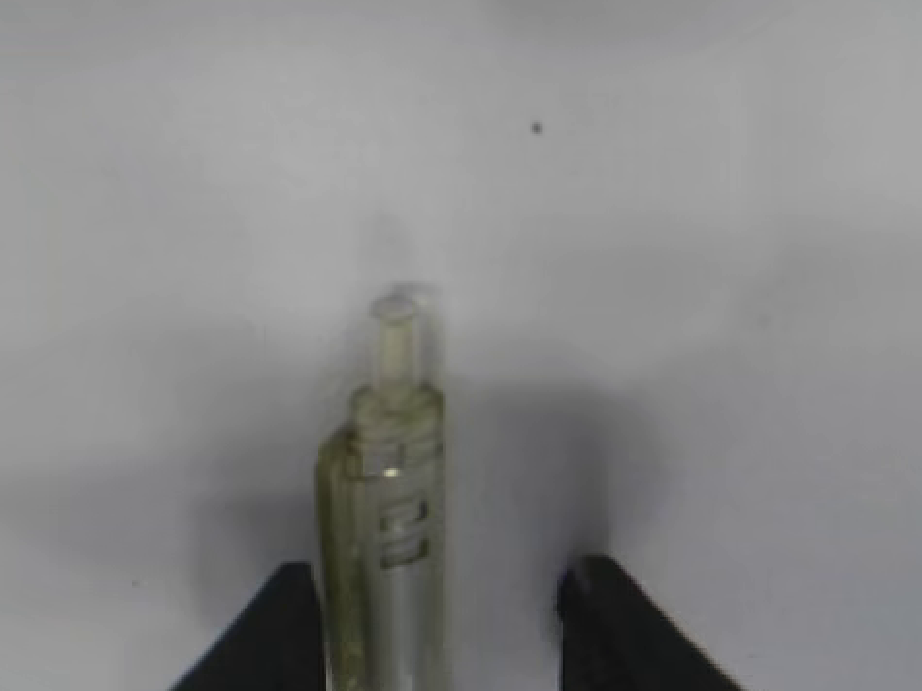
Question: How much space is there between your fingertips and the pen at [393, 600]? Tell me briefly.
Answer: Around 0.9 centimetres, I'd say.

